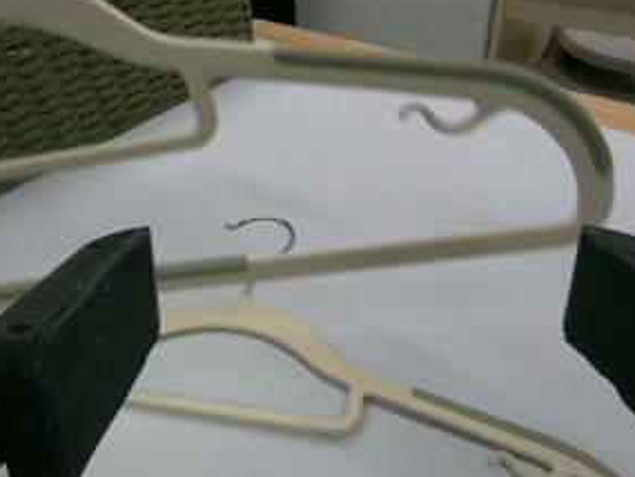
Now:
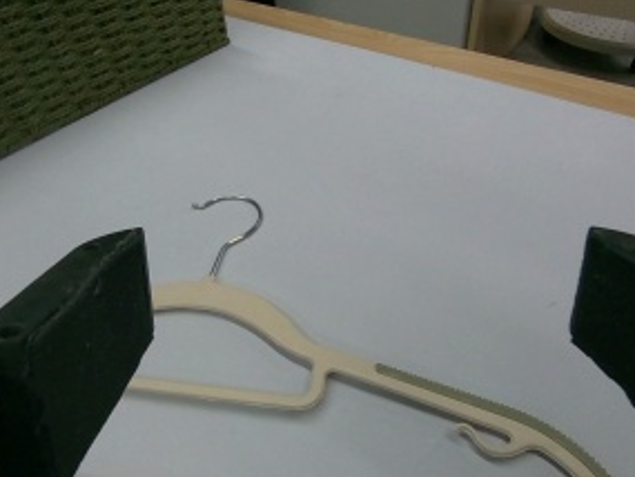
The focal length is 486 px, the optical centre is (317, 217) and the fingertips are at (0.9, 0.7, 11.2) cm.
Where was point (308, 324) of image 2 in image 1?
[343, 346]
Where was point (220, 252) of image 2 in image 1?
[254, 272]
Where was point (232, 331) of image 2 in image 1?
[269, 352]
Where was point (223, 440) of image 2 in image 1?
[261, 462]
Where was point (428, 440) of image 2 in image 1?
[467, 467]
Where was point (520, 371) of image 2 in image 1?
[558, 399]
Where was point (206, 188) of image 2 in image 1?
[237, 210]
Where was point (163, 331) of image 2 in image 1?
[201, 349]
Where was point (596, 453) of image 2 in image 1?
out of view
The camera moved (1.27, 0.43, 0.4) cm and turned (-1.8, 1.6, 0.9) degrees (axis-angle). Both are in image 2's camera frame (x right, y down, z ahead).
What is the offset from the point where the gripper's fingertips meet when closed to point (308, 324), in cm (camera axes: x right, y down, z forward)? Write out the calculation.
In image 1: (343, 346)
Lens distortion: small
With the camera's turn undone = (343, 346) rotated by (1.8, -1.6, -0.9) degrees = (331, 329)
Shift in x = 331 - 308 = 23 px
Pixels from centre = 331 - 317 = 14 px
Depth = (focal length * move right - pixels from centre * move ahead) / shift = (486 * 1.27 - 14 * 0.4) / 23 = (617.22 - 5.6) / 23 = 611.62 / 23 = 26.6 cm
Right of the camera = (x - centre x) * depth / focal length = (308 - 317) * 26.6 / 486 = -0.5 cm
Down from the camera = (y - centre y) * depth / focal length = (324 - 217) * 26.6 / 486 = 5.9 cm
Offset = (right, down, depth) - fingertips = (-0.5, 5.9, 26.6) - (0.9, 0.7, 11.2) = (-1.4, 5.2, 15.4) cm
Would the fingertips close on that exact spot? no
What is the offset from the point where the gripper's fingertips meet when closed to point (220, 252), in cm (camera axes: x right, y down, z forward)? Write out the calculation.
In image 1: (254, 272)
Lens distortion: small
With the camera's turn undone = (254, 272) rotated by (1.8, -1.6, -0.9) degrees = (241, 258)
Shift in x = 241 - 220 = 21 px
Pixels from centre = 241 - 317 = -76 px
Depth = (focal length * move right - pixels from centre * move ahead) / shift = (486 * 1.27 - (-76) * 0.4) / 21 = (617.22 - (-30.4)) / 21 = 647.62 / 21 = 30.8 cm
Right of the camera = (x - centre x) * depth / focal length = (220 - 317) * 30.8 / 486 = -6.1 cm
Down from the camera = (y - centre y) * depth / focal length = (252 - 217) * 30.8 / 486 = 2.2 cm
Offset = (right, down, depth) - fingertips = (-6.1, 2.2, 30.8) - (0.9, 0.7, 11.2) = (-7.0, 1.5, 19.6) cm
Would the fingertips close on that exact spot? no
